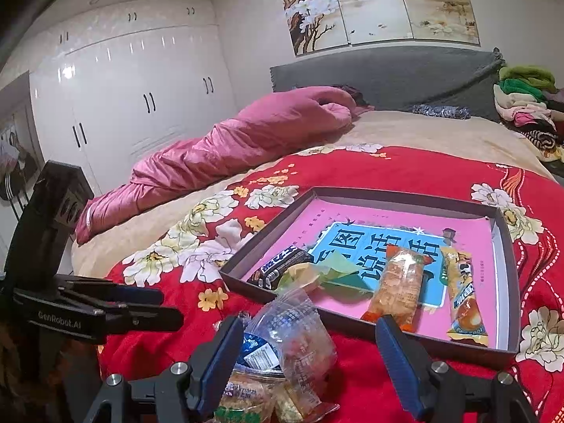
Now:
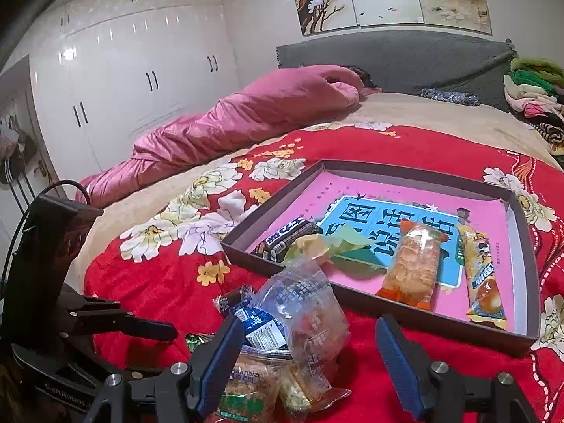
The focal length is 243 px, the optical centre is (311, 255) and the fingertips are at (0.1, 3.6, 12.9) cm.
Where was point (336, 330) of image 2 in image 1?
[322, 352]
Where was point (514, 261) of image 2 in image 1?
[499, 277]
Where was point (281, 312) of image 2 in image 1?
[273, 337]
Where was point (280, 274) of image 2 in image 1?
[272, 303]
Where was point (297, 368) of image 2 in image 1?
[290, 385]
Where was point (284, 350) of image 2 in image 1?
[278, 370]
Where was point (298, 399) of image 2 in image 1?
[291, 413]
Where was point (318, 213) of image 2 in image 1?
[310, 240]
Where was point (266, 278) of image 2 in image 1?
[261, 306]
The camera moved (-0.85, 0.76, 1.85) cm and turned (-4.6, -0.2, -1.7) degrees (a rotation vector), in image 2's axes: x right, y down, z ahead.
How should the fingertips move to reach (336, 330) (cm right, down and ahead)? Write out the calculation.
Match in image 1: (322, 352)
Lens distortion: small
Corrected for the turn = (322, 352) rotated by (4.6, 0.2, 1.7) degrees = (320, 330)
Disparity in x = 320 - 336 = -16 px
Pixels from centre = 320 - 311 = 9 px
Depth = (focal length · move right - pixels from centre · move ahead) / disparity = (243 · (-0.85) - 9 · 1.85) / (-16) = (-206.55 - 16.65) / (-16) = -223.2 / (-16) = 13.9 cm
Right of the camera ≈ 1.5 cm
Down from the camera ≈ 4.5 cm
Offset = (right, down, depth) - fingertips = (1.5, 4.5, 13.9) - (0.1, 3.6, 12.9) = (1.4, 0.9, 1.0) cm
If I closed now, would that point be between the fingertips? maybe
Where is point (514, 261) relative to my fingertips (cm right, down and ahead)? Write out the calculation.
Match in image 1: (499, 277)
Lens distortion: too large to triangulate
Depth ≈ 18.3 cm
Right of the camera ≈ 20.8 cm
Down from the camera ≈ 0.5 cm
Offset = (right, down, depth) - fingertips = (20.8, 0.5, 18.3) - (0.1, 3.6, 12.9) = (20.7, -3.1, 5.4) cm
If I closed now, would that point be between the fingertips? no
